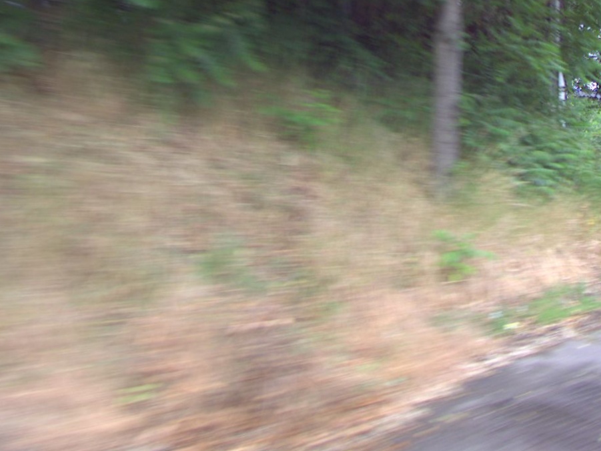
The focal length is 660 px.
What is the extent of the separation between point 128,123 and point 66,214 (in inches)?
66.0

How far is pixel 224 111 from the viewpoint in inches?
262

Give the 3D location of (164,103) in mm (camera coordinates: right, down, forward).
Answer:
(-1279, -1110, 6288)

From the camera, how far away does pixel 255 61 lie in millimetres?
7079

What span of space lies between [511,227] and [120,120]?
161 inches

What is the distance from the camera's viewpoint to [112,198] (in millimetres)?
5122

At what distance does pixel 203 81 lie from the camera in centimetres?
648

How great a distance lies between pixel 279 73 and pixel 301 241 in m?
2.71

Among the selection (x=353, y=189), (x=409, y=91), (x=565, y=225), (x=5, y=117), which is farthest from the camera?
(x=409, y=91)

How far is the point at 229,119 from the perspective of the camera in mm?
6654

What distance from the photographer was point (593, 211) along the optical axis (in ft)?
28.1

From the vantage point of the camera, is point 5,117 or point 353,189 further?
point 353,189

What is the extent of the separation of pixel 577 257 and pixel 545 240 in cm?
76

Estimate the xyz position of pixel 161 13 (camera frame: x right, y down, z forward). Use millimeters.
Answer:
(-1470, -2156, 6963)

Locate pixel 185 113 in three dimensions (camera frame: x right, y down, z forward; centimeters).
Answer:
(-113, -106, 656)

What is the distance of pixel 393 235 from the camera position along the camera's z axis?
6.09m

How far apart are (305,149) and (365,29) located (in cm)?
418

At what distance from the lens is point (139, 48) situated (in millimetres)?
6593

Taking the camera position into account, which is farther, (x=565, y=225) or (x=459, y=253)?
(x=565, y=225)

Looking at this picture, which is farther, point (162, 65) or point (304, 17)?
point (304, 17)

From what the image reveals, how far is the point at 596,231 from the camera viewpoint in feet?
28.1

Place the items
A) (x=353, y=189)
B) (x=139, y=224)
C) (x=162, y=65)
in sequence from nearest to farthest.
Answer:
1. (x=139, y=224)
2. (x=162, y=65)
3. (x=353, y=189)

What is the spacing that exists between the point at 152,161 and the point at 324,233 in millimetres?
1560
